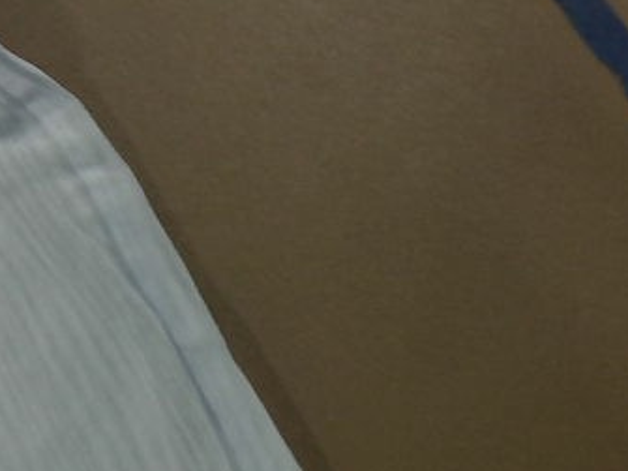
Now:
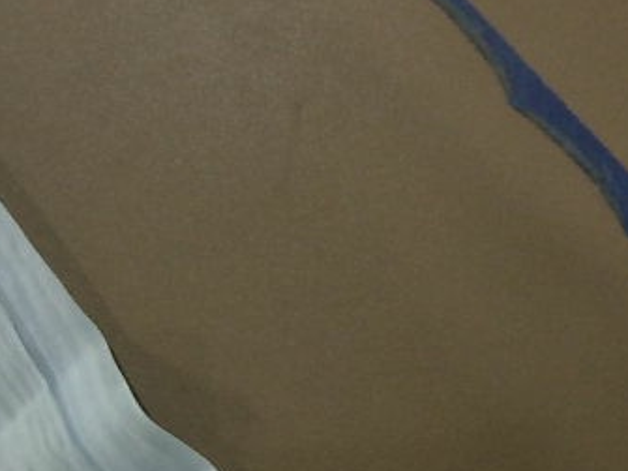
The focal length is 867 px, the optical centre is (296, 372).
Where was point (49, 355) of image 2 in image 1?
out of view
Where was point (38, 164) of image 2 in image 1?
[286, 343]
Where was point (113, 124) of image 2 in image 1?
[368, 314]
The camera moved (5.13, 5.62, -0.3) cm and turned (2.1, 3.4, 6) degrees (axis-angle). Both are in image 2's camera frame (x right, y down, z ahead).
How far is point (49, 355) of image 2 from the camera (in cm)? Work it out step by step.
Match in image 1: out of view, so can't triangulate
Depth by eye ≈ 21.4 cm
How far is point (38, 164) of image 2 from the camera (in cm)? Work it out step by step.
Match in image 1: (286, 343)
Lens distortion: small
With the camera's turn undone = (286, 343) rotated by (-2.1, -3.4, -6) degrees = (233, 379)
Parallax in y = 379 - 164 = 215 px
Pixels from centre = 379 - 372 = 7 px
Depth = (focal length · move down - pixels from centre · move ahead) / parallax = (867 · 5.62 - 7 · (-0.3)) / 215 = (4872.54 - (-2.1)) / 215 = 4874.64 / 215 = 22.7 cm
